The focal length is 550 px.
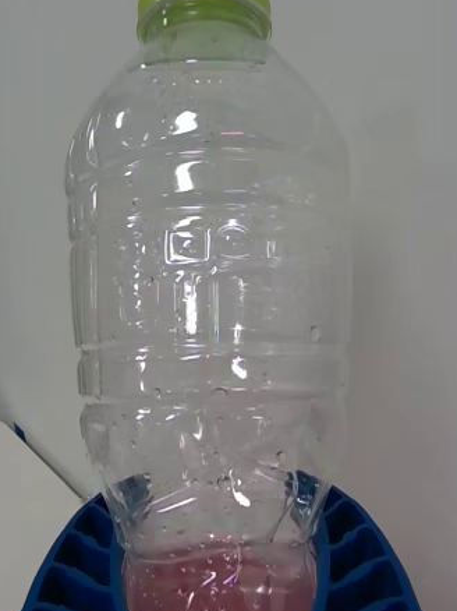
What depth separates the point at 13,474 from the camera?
0.584m

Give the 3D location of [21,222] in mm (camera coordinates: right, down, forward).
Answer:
(-184, -73, 484)

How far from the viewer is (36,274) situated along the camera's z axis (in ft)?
1.615

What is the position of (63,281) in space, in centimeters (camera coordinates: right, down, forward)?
(-13.9, -2.0, 45.9)

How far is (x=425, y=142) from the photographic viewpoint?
20.9 cm

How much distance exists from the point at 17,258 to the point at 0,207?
50mm

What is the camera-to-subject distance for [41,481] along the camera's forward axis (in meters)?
0.576

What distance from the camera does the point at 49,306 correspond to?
493mm

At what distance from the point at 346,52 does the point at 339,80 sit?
0.011m

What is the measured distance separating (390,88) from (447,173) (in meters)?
0.040

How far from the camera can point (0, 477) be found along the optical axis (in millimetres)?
579

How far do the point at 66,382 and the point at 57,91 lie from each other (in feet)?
0.870

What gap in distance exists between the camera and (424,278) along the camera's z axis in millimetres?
225

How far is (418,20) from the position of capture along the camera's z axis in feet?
0.650

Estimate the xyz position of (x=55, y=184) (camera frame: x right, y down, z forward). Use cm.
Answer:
(-13.3, -9.2, 42.0)

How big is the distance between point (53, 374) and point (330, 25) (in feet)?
1.380

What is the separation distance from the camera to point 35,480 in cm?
57.8

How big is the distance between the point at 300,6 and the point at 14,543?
0.501m
